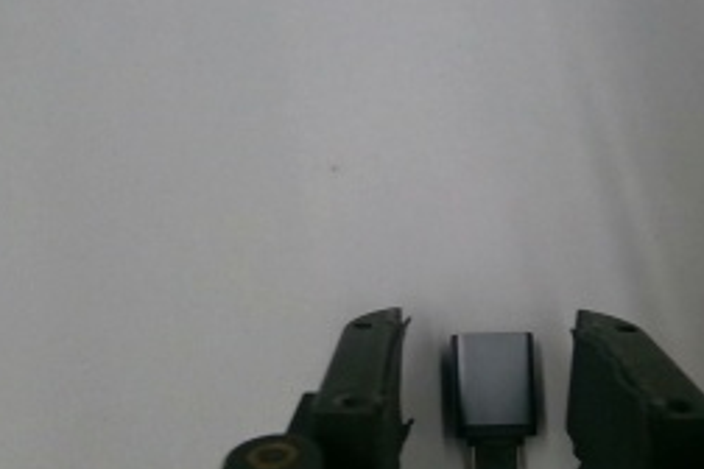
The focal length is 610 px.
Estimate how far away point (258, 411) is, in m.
0.115
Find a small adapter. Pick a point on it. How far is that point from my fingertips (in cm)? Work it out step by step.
Where the fingertips would meet: at (474, 347), depth ≈ 11.2 cm
Small adapter: at (490, 358), depth ≈ 11.1 cm
Forward = object depth − fingertip depth = 11.1 − 11.2 = -0.1 cm
Right of the fingertips ≈ 0.3 cm
Down from the fingertips ≈ 0.2 cm
Total distance = √(forward² + right² + down²) = √((-0.1)² + 0.3² + 0.2²) = 0.4 cm
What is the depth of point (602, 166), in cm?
12.2
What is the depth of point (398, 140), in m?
0.124
